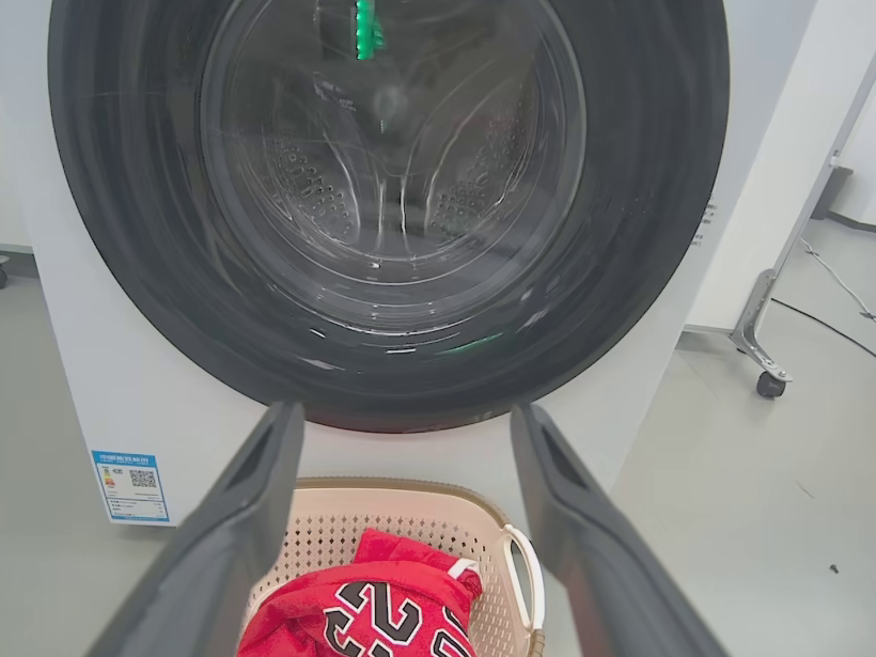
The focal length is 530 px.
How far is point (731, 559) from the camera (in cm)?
70.0
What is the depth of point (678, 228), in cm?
40.3
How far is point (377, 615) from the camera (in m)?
0.463
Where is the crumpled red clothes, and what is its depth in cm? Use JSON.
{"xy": [362, 631], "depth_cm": 45.6}
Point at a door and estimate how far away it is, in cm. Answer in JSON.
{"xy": [651, 203], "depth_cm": 40.2}
